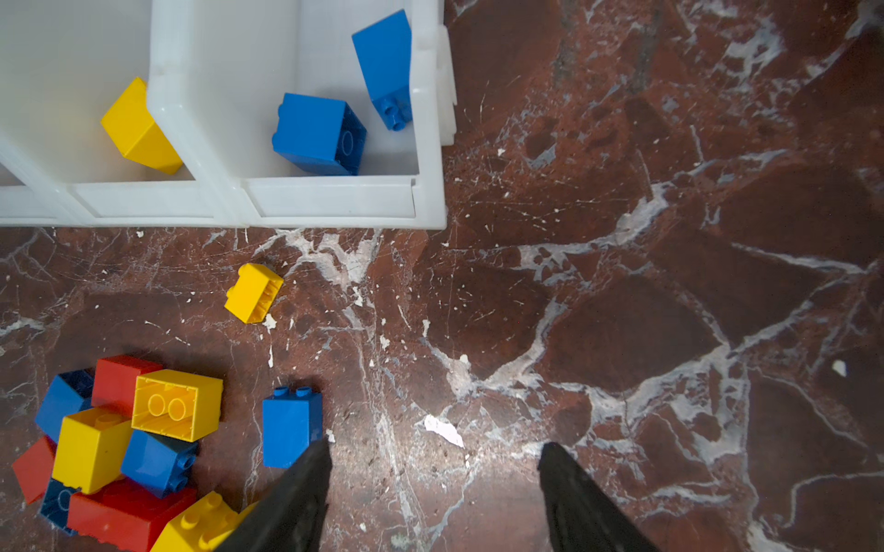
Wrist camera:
Operator: If the yellow brick at (x=96, y=432) and the blue brick at (x=320, y=131) were accidentally swapped, on which side of the blue brick at (x=320, y=131) would the yellow brick at (x=96, y=432) then be, right or left?
A: left
B: right
Robot: B
Operator: From the camera's perspective, if the gripper moves sideways to knock the yellow brick at (x=96, y=432) aside, is the gripper side farthest from the yellow brick at (x=96, y=432) its left or right?
A: right
B: left
Robot: A
Operator: To slide the blue lego at (x=293, y=411) toward the centre of the photo, which side of it should I push, left or right?
A: left
B: right
Robot: A
Operator: In the camera's view, shifting the gripper which way, left or right, would narrow the sideways gap to the blue brick at (x=320, y=131)?
A: right
B: left
Robot: B
Operator: Which of the blue brick at (x=320, y=131) or the yellow brick at (x=96, y=432) survives longer if the picture is cropped upward from its bottom?
A: the blue brick
B: the yellow brick
Robot: A
